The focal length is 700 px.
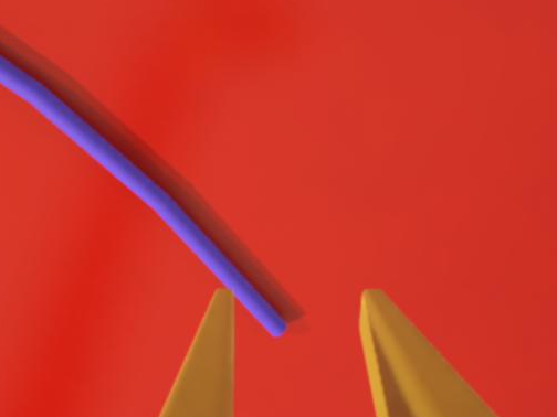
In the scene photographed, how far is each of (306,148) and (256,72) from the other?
0.027 meters

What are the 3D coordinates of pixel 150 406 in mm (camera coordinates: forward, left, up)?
(238, 44, -69)

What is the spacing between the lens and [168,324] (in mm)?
225

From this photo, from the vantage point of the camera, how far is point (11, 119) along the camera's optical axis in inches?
7.55

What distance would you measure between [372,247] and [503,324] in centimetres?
5.6

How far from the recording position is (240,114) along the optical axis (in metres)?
0.197

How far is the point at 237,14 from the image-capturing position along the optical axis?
186 millimetres

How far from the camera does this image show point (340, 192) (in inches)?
8.28

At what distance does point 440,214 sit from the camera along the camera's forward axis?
21.7cm

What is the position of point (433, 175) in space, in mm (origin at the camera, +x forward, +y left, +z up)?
(211, -46, 10)

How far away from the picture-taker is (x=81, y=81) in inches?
7.45

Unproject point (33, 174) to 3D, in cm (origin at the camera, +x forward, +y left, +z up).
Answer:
(19.9, 7.1, 1.0)

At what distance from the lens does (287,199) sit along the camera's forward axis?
8.26 inches

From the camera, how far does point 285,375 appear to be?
0.780 ft
